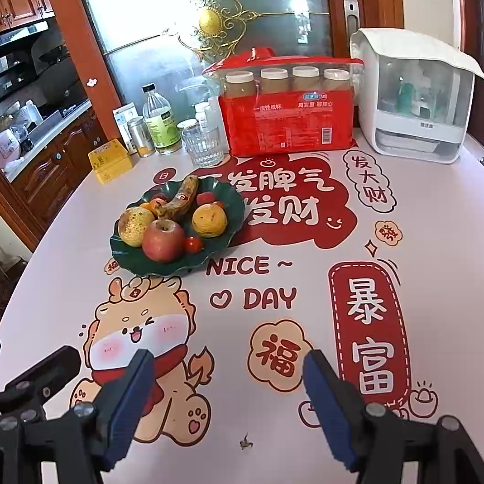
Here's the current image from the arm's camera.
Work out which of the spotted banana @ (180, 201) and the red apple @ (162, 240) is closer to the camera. red apple
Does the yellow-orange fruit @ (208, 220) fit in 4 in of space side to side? yes
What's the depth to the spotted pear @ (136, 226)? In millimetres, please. 424
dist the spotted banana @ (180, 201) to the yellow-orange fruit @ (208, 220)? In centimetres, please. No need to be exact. 9
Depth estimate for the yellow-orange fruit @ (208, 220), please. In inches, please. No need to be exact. 16
